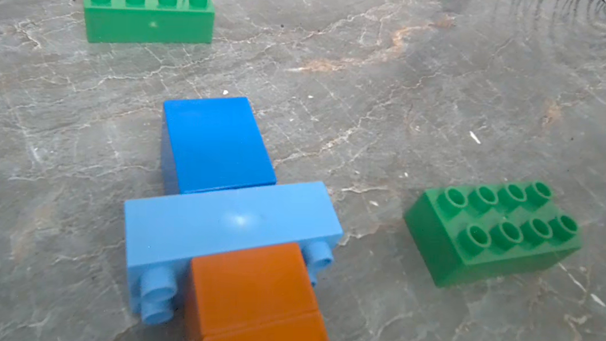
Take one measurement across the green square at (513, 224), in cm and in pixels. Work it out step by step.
Real size ~ 6.6 cm
Edge pixels: (415, 242), (568, 215)
Size in pixels = sqrt((568 - 415)**2 + (242 - 215)**2) = 155 px
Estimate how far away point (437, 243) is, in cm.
15.2
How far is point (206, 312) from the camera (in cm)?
9.5
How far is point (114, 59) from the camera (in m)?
0.191
